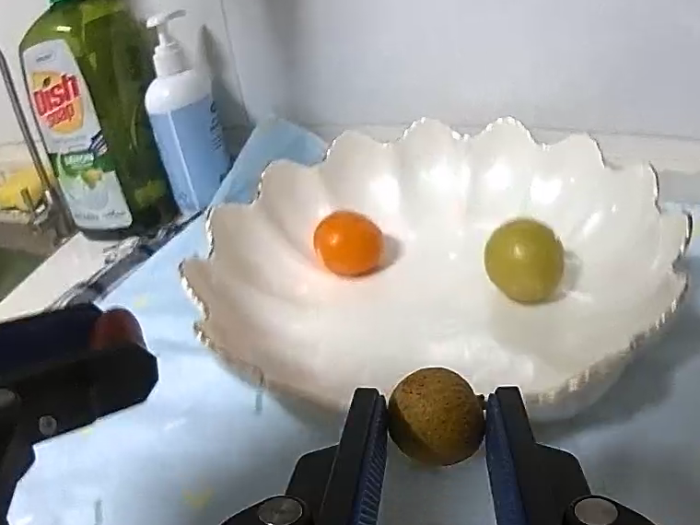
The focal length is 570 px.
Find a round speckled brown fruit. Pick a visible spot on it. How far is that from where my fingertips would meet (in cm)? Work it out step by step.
Where the fingertips would meet: at (440, 407), depth: about 12.9 cm
Round speckled brown fruit: at (434, 416), depth: about 11.8 cm
Ahead = object depth - fingertip depth = 11.8 - 12.9 = -1.1 cm
Right of the fingertips: about -0.1 cm
Down from the fingertips: about -0.1 cm
Straight-line distance = sqrt(ahead^2 + right^2 + down^2) = sqrt((-1.1)^2 + (-0.1)^2 + (-0.1)^2) = 1.1 cm
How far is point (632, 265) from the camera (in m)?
0.312
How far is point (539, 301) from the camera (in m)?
0.334
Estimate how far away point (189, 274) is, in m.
0.288
